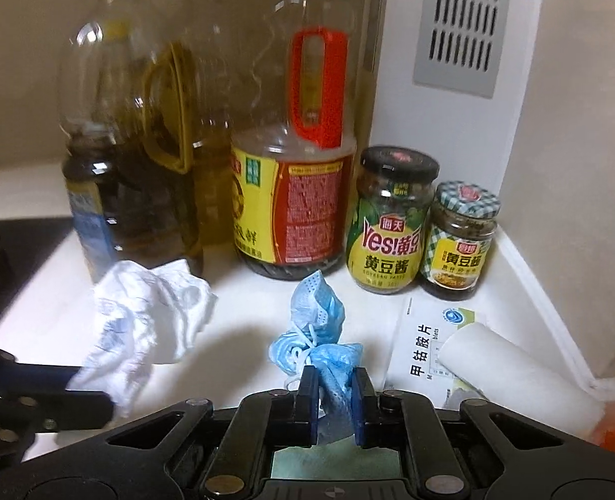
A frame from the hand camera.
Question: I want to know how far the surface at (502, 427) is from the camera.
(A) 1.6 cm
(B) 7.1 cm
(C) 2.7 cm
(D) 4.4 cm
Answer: B

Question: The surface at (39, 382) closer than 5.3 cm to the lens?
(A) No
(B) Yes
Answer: A

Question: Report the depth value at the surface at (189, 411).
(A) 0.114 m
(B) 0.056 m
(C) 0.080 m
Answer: C

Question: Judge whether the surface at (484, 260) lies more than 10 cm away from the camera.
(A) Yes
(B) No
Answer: A

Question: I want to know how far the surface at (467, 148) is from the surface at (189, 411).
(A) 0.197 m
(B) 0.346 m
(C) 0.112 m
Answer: B

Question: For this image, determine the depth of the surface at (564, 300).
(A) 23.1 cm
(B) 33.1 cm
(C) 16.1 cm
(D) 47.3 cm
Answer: A

